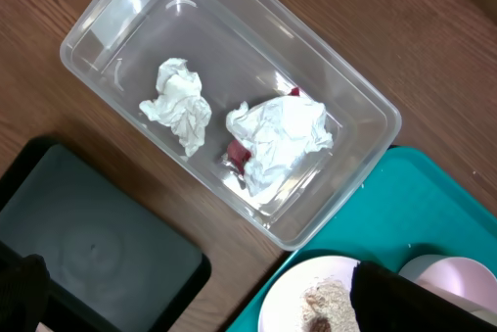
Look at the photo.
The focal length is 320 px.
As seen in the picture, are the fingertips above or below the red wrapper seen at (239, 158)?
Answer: below
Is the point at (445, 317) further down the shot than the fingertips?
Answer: yes
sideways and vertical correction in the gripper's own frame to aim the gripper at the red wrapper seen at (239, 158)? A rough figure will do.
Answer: right: 4 cm, then down: 9 cm
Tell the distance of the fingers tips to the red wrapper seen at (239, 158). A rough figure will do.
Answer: 29 cm
